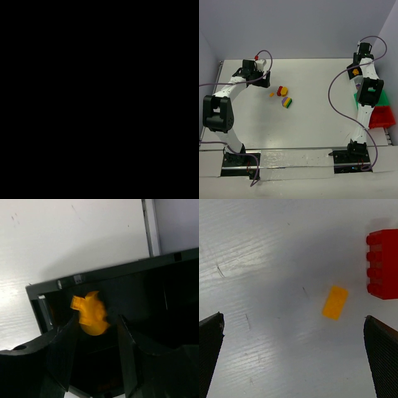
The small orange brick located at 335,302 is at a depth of 244 millimetres.
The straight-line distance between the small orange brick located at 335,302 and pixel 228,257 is 114 millimetres.
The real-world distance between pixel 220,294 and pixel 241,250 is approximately 48 millimetres.
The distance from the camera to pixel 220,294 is 241 millimetres.
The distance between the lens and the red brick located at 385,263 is 217 millimetres.
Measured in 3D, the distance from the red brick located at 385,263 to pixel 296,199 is 104 millimetres.
